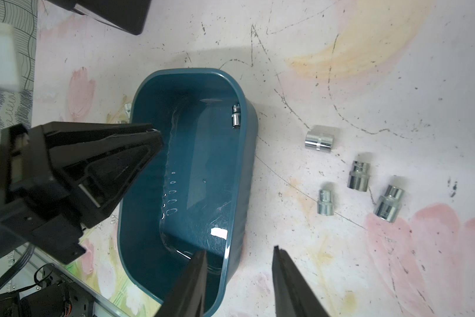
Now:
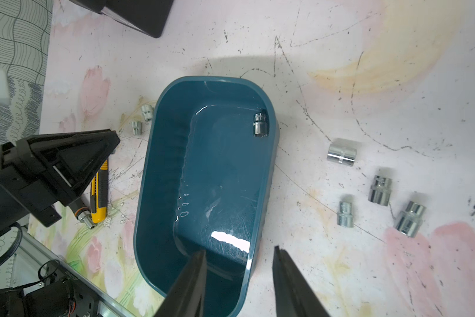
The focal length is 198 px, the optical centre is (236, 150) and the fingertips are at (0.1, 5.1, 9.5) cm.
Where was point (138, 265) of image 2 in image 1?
[123, 263]
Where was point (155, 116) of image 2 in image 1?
[132, 113]
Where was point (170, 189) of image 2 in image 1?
[154, 186]
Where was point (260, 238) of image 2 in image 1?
[243, 231]
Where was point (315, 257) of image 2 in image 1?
[298, 247]
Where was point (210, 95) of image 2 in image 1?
[189, 89]
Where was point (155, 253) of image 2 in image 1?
[142, 251]
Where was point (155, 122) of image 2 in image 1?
[133, 119]
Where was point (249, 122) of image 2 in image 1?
[228, 114]
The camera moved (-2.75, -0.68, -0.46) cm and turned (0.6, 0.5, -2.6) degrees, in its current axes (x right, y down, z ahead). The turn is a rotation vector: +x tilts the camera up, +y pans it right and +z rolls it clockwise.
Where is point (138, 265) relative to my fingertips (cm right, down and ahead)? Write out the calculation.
Same point in image 1: (123, 263)
Lens distortion: small
Without the rotation = (123, 263) rotated by (-0.6, -0.5, 2.6) degrees = (115, 261)
Disparity in x = 115 − 138 = -23 px
Pixels from centre = 115 − 236 = -121 px
Depth = (focal length × move right − pixels from centre × move ahead) / disparity = (198 × (-2.75) − (-121) × (-0.46)) / (-23) = (-544.5 − 55.66) / (-23) = -600.16 / (-23) = 26.1 cm
Right of the camera ≈ -12.9 cm
Down from the camera ≈ 14.2 cm
From the fingertips = (right, down, depth) − fingertips = (-12.9, 14.2, 26.1) − (0.1, 5.1, 9.5) = (-13.0, 9.1, 16.6) cm
Would closing now pinch that exact spot? no
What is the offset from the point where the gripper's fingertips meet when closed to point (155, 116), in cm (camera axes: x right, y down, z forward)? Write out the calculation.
Same point in image 1: (132, 113)
Lens distortion: small
Without the rotation = (132, 113) rotated by (-0.6, -0.5, 2.6) degrees = (132, 110)
Disparity in x = 132 − 155 = -23 px
Pixels from centre = 132 − 236 = -104 px
Depth = (focal length × move right − pixels from centre × move ahead) / disparity = (198 × (-2.75) − (-104) × (-0.46)) / (-23) = (-544.5 − 47.84) / (-23) = -592.34 / (-23) = 25.8 cm
Right of the camera ≈ -10.6 cm
Down from the camera ≈ -4.1 cm
From the fingertips = (right, down, depth) − fingertips = (-10.6, -4.1, 25.8) − (0.1, 5.1, 9.5) = (-10.7, -9.2, 16.3) cm
Would closing now pinch that exact spot? no
